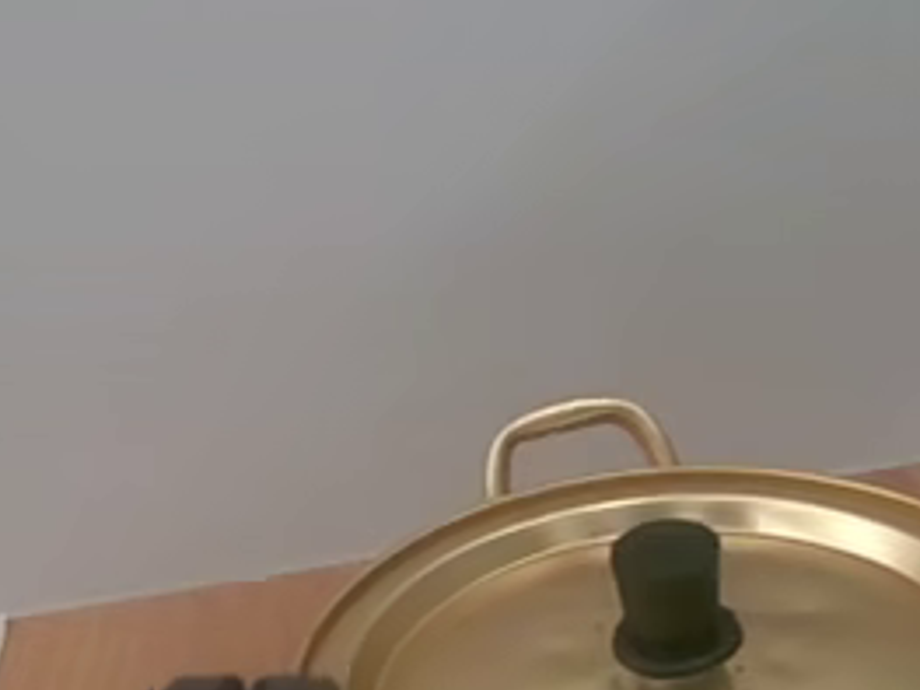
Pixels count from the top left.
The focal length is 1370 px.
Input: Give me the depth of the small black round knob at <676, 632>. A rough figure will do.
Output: About 28cm
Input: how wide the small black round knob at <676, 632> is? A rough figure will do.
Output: About 2cm
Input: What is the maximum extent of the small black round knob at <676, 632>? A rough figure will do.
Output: About 3cm
